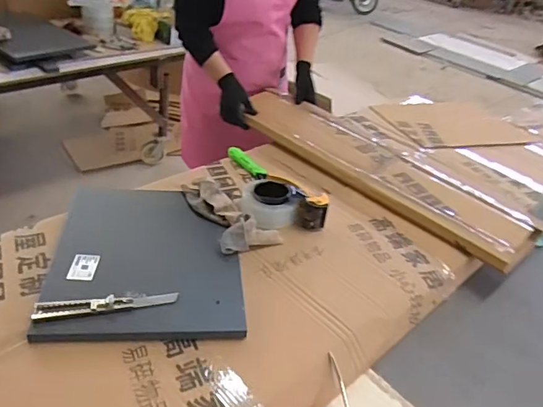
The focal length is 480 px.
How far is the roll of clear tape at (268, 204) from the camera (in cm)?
100.5
